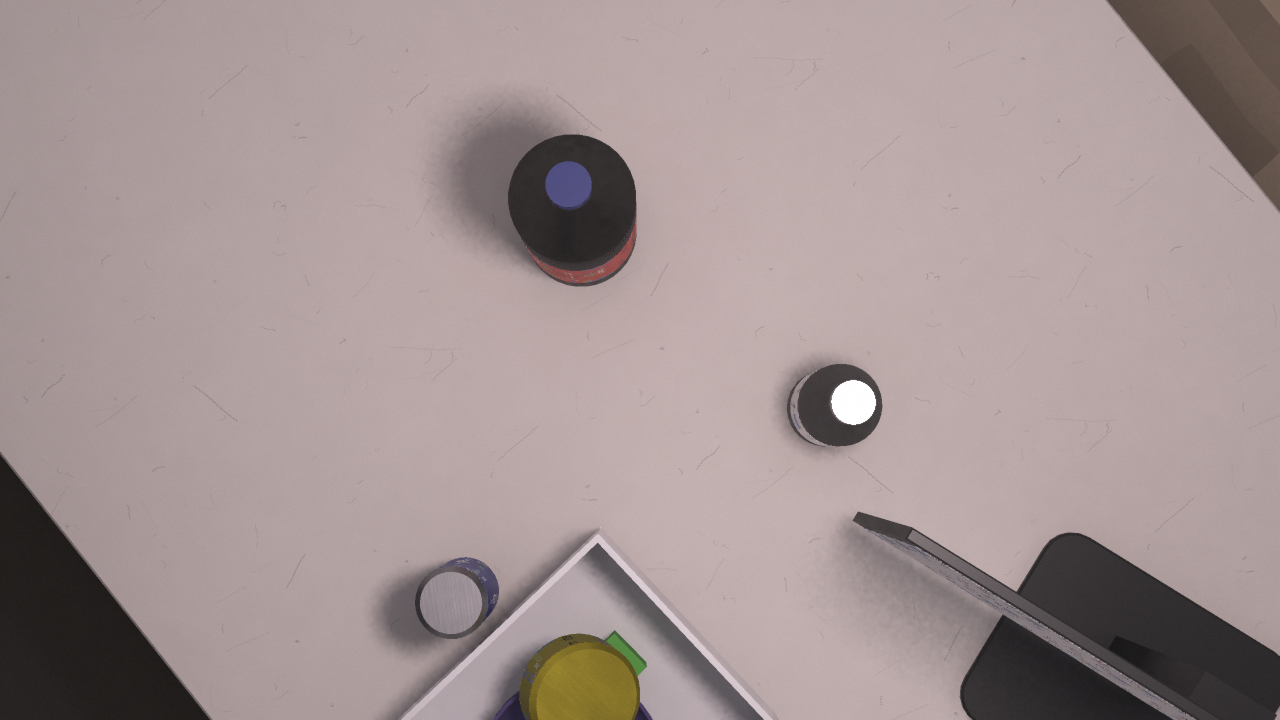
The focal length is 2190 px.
The bottle located at (835, 406) has a depth from the camera of 1.5 meters.
The spot at pixel (1098, 196) has a depth from the camera of 1.7 meters.
The can located at (456, 597) has a depth from the camera of 1.6 meters.
The spot at pixel (438, 403) has a depth from the camera of 1.7 meters.
The spot at pixel (481, 601) has a depth from the camera of 1.6 meters.
The spot at pixel (1058, 689) has a depth from the camera of 1.7 meters.
